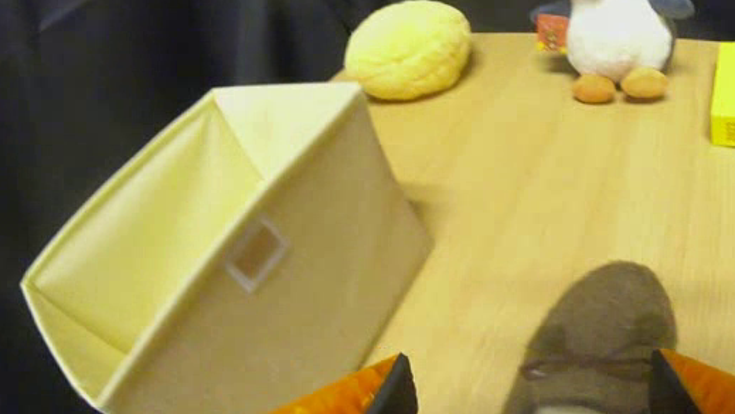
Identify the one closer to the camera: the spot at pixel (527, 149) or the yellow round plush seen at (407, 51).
the spot at pixel (527, 149)

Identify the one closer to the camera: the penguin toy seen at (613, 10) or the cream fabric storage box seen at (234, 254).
the cream fabric storage box

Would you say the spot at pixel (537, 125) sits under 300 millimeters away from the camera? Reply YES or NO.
NO

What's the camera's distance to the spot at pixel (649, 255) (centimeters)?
roughly 30.2 centimeters

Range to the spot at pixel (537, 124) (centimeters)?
roughly 46.8 centimeters

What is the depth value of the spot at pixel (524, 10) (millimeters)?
roughly 723 millimeters

